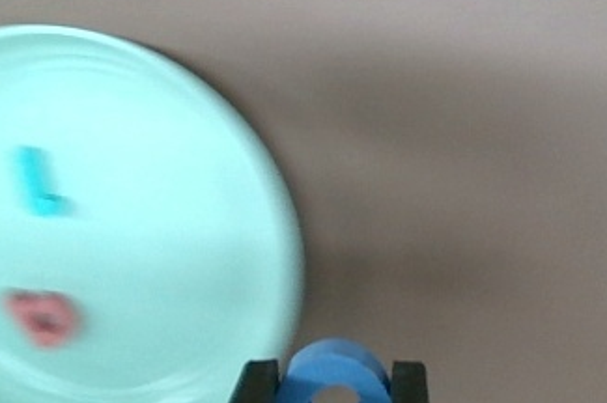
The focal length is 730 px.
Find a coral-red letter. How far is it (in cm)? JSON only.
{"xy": [45, 318], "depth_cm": 33.4}
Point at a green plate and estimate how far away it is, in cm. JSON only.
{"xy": [148, 140], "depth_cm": 31.2}
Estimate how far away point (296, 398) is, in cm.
15.3
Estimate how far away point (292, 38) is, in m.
0.304
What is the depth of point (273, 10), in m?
0.303
